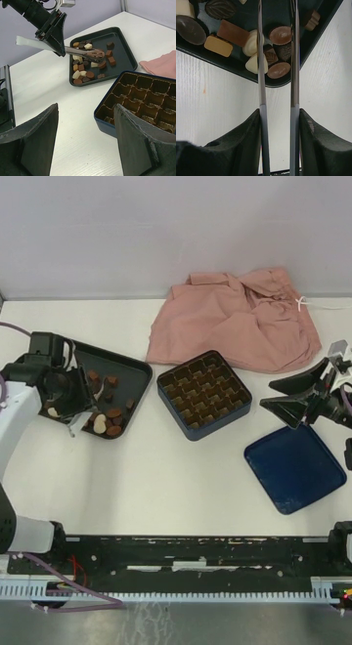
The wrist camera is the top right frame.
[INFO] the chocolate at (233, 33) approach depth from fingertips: 10.0 cm
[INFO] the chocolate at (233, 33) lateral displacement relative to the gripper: 5.7 cm left
